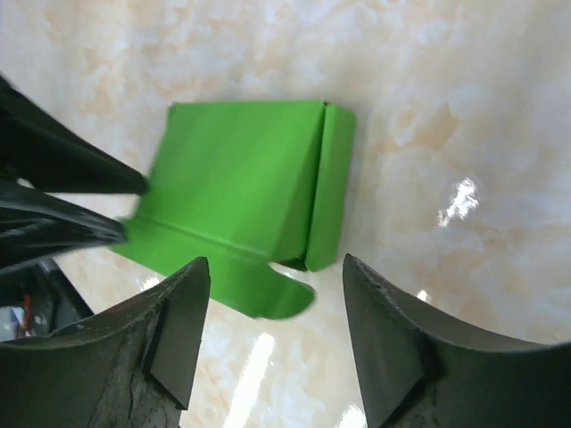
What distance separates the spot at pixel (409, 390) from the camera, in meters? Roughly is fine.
That's 0.07m.
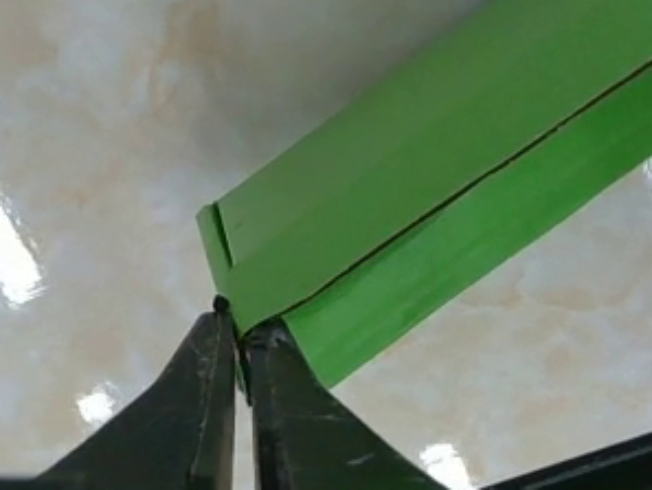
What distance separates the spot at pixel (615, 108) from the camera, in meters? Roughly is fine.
That's 0.16m.
